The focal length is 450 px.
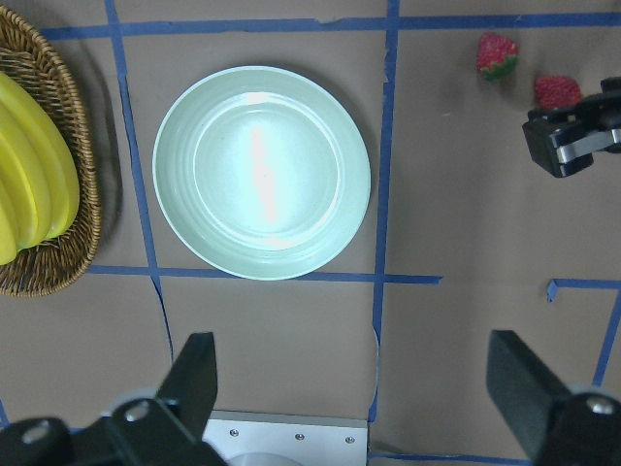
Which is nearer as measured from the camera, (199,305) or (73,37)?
(73,37)

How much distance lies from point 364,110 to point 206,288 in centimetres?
24.6

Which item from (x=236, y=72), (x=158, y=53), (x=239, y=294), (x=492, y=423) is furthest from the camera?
(x=492, y=423)

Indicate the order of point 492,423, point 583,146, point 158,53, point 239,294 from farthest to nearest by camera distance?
point 492,423 → point 239,294 → point 158,53 → point 583,146

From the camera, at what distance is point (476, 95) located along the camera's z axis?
1.266 feet

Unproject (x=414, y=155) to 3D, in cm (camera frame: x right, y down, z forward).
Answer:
(8.7, -6.8, 41.0)

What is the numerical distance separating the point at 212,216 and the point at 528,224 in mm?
300

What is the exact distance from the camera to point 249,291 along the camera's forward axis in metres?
0.480

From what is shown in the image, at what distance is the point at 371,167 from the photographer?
0.417m

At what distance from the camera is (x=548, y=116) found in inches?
11.36

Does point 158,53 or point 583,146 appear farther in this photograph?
point 158,53

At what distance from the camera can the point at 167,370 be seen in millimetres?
532

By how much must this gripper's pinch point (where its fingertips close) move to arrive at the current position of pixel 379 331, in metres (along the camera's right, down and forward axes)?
(0.055, 0.068, 0.326)

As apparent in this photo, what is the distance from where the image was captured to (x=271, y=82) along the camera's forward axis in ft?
1.235

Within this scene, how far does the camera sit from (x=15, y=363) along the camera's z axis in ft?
1.804

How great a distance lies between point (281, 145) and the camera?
40.9cm

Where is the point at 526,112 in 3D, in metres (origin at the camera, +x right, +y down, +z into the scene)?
(0.178, -0.102, 0.388)

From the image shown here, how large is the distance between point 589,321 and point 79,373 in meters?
0.576

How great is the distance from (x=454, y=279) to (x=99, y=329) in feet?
1.299

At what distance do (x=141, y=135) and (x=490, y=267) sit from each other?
0.358m

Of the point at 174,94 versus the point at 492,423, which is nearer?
the point at 174,94

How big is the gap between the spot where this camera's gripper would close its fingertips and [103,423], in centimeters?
8.5

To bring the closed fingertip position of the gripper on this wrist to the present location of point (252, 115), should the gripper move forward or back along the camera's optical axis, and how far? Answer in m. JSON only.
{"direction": "forward", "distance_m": 0.240}

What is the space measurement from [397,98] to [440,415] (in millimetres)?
359

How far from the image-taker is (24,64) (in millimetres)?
401

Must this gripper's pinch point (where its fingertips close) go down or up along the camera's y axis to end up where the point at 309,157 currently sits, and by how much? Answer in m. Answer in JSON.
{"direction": "up", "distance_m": 0.105}

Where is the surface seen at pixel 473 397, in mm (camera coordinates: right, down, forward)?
(174, 186, 509)
